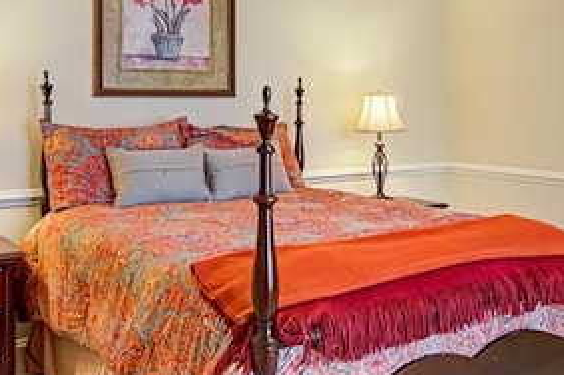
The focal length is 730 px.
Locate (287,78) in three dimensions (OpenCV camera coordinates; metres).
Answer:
(0.04, -0.68, 4.45)

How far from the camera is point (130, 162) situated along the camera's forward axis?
11.3 ft

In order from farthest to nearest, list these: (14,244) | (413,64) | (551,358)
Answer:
(413,64), (14,244), (551,358)

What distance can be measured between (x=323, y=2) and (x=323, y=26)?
154 millimetres

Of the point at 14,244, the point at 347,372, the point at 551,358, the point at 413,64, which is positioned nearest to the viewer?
the point at 347,372

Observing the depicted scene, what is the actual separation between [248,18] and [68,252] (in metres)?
1.89

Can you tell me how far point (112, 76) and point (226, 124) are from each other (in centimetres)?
73

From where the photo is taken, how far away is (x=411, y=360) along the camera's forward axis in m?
2.09

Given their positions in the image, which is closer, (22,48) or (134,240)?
(134,240)

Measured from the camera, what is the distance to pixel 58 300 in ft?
9.91

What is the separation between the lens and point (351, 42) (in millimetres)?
4705

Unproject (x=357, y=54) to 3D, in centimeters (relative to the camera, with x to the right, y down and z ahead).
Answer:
(51, -88, 474)

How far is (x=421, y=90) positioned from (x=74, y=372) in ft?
9.94

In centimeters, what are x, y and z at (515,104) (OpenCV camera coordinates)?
(152, -54, 464)

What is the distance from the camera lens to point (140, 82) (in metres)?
3.93

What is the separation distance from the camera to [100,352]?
8.57ft

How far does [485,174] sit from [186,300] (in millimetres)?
3235

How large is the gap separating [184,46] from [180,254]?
75.3 inches

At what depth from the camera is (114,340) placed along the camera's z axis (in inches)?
98.3

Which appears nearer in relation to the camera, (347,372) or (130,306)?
(347,372)

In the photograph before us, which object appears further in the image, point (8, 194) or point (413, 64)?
point (413, 64)

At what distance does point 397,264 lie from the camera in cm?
212

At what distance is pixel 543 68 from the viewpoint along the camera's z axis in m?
4.42
